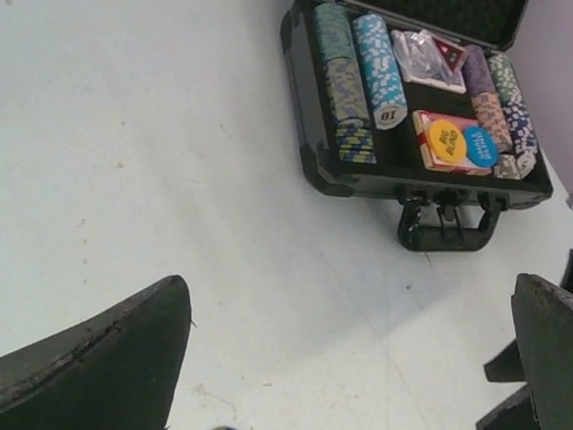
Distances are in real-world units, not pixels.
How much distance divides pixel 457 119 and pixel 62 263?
1.360 feet

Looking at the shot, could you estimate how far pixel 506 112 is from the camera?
0.661 metres

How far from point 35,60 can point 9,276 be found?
0.180 meters

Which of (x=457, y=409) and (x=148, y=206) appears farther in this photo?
(x=457, y=409)

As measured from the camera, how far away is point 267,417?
0.440 meters

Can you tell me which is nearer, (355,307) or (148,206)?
(148,206)

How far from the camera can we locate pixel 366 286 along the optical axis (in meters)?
0.533

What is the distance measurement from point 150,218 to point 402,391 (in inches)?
10.73

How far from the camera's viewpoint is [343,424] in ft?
1.530

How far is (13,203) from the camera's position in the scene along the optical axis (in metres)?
0.420

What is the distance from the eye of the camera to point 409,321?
0.540 m

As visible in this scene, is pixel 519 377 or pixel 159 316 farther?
pixel 519 377

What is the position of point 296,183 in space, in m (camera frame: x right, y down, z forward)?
(0.012, -0.031, 0.543)

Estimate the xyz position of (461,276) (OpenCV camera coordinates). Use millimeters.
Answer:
(194, 68, 596)

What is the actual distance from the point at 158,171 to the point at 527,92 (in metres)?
0.603

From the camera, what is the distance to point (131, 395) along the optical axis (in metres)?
0.115

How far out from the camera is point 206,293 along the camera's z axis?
0.458 meters

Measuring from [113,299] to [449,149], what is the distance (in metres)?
0.354

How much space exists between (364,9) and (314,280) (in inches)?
12.14

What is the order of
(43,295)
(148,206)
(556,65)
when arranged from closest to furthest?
1. (43,295)
2. (148,206)
3. (556,65)

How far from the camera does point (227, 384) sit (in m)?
0.436

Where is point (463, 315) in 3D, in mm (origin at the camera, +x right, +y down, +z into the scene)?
(191, 108, 577)

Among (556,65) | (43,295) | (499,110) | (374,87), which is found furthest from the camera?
(556,65)
